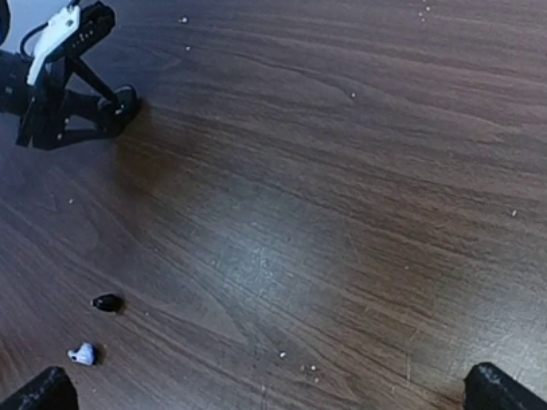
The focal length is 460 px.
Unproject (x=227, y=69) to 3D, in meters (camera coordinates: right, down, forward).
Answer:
(-0.042, -0.125, 0.408)

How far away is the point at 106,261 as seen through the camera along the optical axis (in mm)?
375

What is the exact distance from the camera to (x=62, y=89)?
374 mm

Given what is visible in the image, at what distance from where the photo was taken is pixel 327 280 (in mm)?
282

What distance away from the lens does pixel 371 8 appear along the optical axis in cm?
36.1

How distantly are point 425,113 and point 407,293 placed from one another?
12.4 cm

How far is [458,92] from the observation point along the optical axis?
0.291m

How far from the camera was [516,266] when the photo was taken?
0.757 feet

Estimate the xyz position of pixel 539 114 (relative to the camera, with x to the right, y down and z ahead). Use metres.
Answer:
(0.172, -0.054, 0.256)

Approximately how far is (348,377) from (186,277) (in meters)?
0.142

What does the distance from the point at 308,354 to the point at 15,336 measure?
0.997 ft

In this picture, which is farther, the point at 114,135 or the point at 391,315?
the point at 114,135

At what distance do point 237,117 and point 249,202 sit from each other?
84 mm

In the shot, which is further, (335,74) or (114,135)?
(114,135)

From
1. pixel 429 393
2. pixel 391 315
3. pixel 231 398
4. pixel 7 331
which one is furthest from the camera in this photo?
pixel 7 331

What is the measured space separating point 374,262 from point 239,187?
0.122m

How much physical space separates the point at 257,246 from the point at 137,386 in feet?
0.451

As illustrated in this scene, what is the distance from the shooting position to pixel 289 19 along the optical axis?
1.315ft

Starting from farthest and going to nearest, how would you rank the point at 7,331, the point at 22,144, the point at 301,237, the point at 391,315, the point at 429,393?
the point at 7,331, the point at 22,144, the point at 301,237, the point at 391,315, the point at 429,393

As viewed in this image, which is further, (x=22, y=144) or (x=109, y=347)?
(x=22, y=144)

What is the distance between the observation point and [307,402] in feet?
0.831

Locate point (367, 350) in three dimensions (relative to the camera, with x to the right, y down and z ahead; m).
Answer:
(0.054, 0.084, 0.252)

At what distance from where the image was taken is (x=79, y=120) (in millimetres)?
443
